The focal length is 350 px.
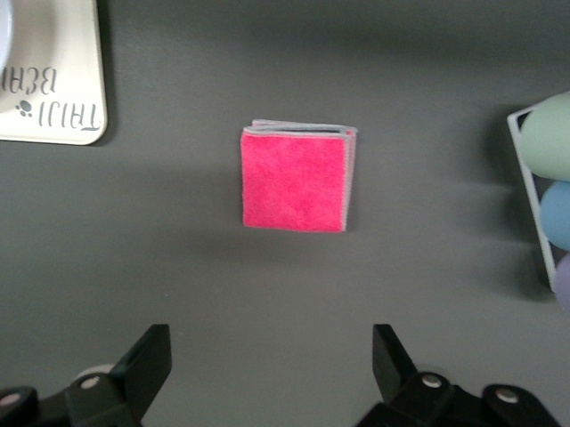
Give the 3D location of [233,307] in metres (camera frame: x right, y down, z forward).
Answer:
(-0.073, 0.124, 0.458)

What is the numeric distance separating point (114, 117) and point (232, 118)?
14.3cm

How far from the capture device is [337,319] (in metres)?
0.45

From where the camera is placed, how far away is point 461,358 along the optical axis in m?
0.45

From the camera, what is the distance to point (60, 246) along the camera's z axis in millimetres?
460

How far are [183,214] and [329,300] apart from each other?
0.21 m

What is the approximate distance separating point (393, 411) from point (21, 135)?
509 millimetres

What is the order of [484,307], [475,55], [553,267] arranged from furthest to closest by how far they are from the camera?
[484,307]
[553,267]
[475,55]

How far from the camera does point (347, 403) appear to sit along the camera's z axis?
18.95 inches

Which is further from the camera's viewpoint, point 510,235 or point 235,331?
point 235,331

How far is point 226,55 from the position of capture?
37.6 centimetres

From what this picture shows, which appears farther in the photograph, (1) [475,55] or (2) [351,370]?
(2) [351,370]

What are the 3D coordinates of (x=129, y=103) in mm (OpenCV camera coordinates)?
(-185, -130, 400)

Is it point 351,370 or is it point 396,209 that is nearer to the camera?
point 396,209

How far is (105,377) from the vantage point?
111 millimetres

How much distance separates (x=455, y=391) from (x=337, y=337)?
0.37 meters

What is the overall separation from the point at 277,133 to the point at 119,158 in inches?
7.84

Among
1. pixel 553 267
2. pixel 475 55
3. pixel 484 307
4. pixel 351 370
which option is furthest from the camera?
pixel 351 370

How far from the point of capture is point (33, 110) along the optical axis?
0.41 metres

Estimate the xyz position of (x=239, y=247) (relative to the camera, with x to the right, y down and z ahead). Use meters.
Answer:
(-0.062, 0.042, 0.434)

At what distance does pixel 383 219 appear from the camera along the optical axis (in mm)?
407

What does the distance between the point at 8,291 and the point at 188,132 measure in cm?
36.1

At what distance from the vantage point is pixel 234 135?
397mm
